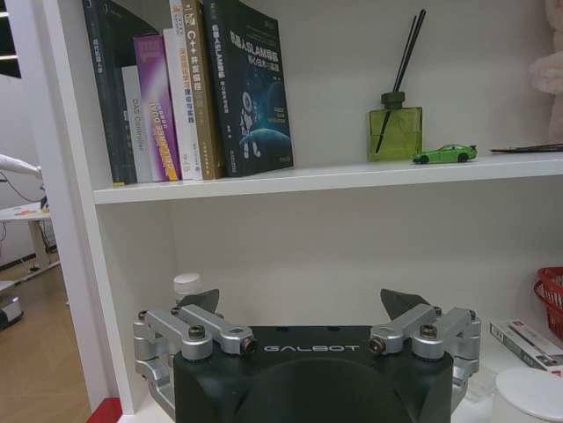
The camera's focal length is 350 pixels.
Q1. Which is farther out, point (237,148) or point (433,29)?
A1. Point (433,29) sits farther back.

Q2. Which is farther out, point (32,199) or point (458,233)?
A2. Point (32,199) sits farther back.

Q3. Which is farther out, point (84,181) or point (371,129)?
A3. Point (371,129) sits farther back.

